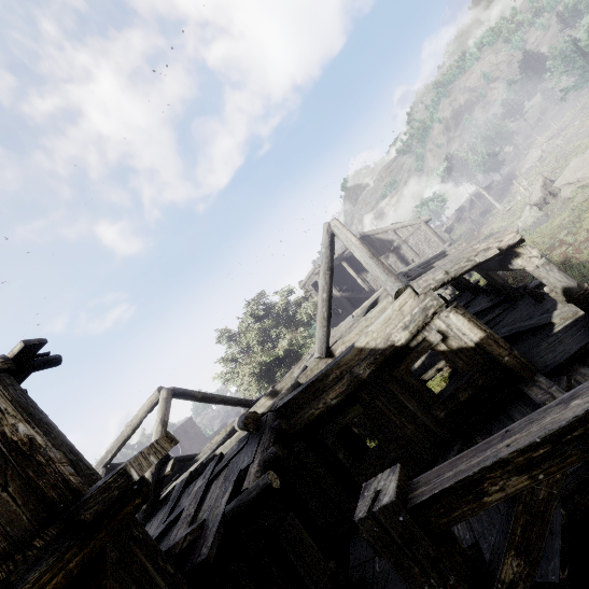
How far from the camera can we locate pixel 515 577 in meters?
1.76

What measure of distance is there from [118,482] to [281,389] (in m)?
13.3

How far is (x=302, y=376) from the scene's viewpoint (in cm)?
1092

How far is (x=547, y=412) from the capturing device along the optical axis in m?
1.67

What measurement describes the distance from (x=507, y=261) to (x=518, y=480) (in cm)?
698

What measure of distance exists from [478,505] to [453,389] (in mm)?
6196

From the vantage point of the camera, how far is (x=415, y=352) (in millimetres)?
7487

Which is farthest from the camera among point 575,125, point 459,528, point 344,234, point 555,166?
point 575,125

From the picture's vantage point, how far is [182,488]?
923cm

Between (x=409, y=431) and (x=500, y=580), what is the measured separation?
20.8ft

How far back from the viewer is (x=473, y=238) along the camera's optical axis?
47.0 meters

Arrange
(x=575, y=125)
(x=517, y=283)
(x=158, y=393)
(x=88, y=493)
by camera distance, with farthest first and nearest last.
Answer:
(x=575, y=125)
(x=517, y=283)
(x=158, y=393)
(x=88, y=493)

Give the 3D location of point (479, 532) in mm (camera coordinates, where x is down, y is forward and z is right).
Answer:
(3602, 5332, 2836)

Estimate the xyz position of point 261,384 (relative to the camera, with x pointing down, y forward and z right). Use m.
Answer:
(6.42, 25.40, -2.31)

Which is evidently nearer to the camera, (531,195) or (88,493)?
(88,493)

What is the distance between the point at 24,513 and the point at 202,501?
5.86 metres

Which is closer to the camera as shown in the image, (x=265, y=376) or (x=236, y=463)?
(x=236, y=463)

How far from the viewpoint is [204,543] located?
232 inches

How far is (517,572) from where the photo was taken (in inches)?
68.9

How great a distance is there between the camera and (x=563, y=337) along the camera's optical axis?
7531mm

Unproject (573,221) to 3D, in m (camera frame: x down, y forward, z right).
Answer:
(-3.52, 15.59, 13.33)

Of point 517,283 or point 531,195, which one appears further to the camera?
point 531,195

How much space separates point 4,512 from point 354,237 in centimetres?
930
